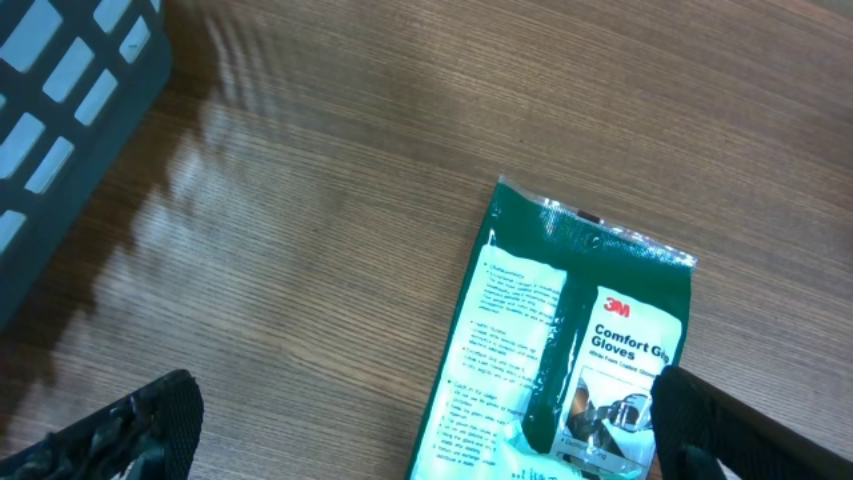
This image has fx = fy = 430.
**Question:** how far till the fingertips are even with the glove pack at (573, 347)
Tell me briefly.
**Answer:** Approx. 117 mm.

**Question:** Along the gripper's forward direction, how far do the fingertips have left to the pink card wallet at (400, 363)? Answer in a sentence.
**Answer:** I don't see the pink card wallet anywhere in the frame.

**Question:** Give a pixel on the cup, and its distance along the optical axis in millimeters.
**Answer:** I can't find the cup in this picture.

